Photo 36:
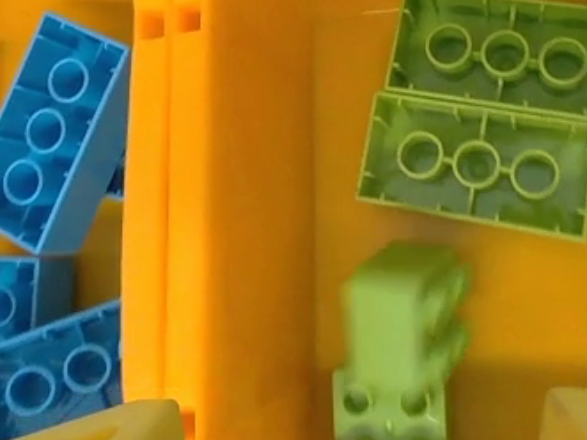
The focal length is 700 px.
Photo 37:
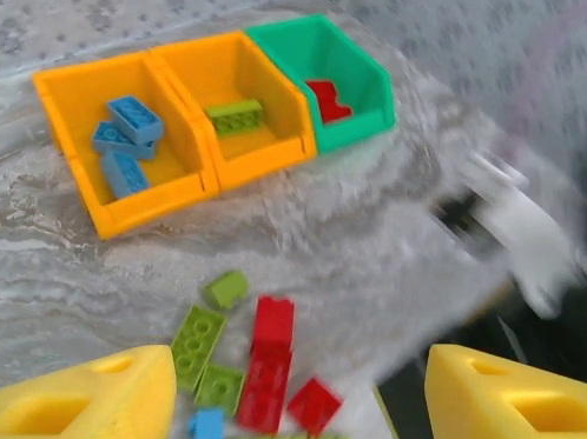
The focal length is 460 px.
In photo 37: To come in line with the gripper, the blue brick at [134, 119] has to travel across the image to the right.
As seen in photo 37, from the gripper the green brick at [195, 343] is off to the left.
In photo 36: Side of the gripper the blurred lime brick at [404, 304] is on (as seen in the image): right
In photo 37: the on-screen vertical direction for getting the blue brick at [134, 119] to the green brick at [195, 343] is down
